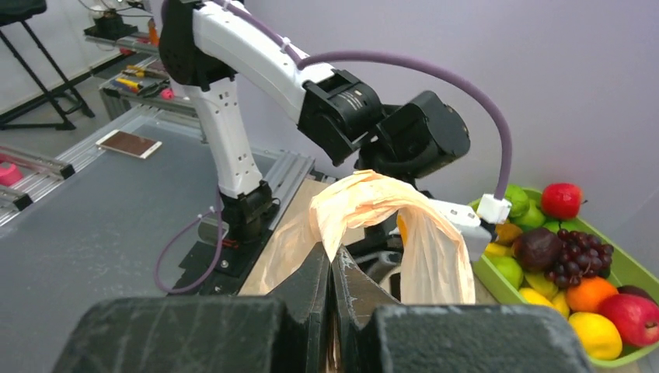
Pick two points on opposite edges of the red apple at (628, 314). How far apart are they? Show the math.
True size ≈ 7.3 cm
Edges: (628, 294), (628, 343)
Size in the image = 343 - 294 = 49 px
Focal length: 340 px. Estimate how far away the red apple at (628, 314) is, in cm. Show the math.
Depth = focal length · true size / size in the image = 340 · 7.3 / 49 = 50.7 cm
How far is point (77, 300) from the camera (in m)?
0.570
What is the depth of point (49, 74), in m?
2.368
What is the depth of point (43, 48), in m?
2.174
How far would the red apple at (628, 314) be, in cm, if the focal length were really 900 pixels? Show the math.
Depth = focal length · true size / size in the image = 900 · 7.3 / 49 = 134.1 cm
